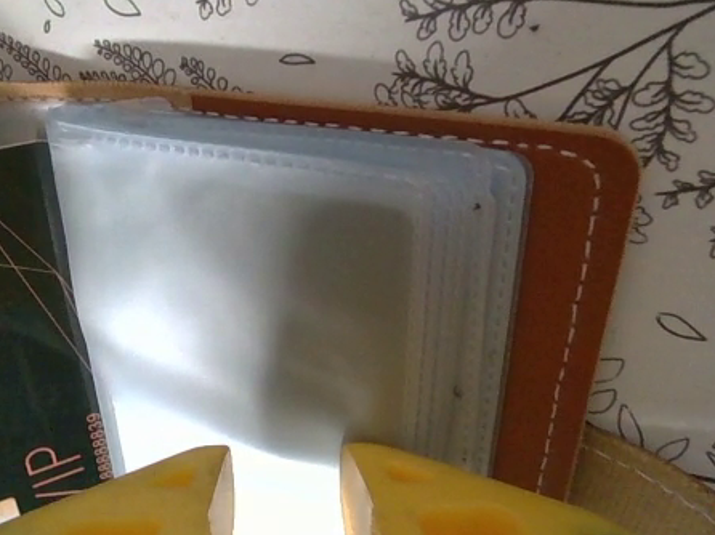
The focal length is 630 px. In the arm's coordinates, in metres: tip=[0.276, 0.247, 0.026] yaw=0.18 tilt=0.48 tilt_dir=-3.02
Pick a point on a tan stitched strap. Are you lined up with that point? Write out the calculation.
Tan stitched strap: at (680, 524)
Where the gripper would land: (301, 457)
Offset right in the picture ≈ 0.050 m
Offset up in the picture ≈ 0.003 m
Picture right, in the arm's axes = (cos(yaw), sin(yaw)) = (cos(0.18), sin(0.18)) = (0.984, 0.179)
Picture up, in the arm's axes = (-sin(yaw), cos(yaw)) = (-0.179, 0.984)
Move = offset right * picture right + offset up * picture up = 0.050 * (0.984, 0.179) + 0.003 * (-0.179, 0.984) = (0.049, 0.012) m
Goal = tip + move = (0.276, 0.247) + (0.049, 0.012) = (0.325, 0.259) m
Distance to move = sqrt(0.049^2 + 0.012^2) = 0.050 m
Lined up (within 0.02 m)? 0.050 >= 0.02, so no
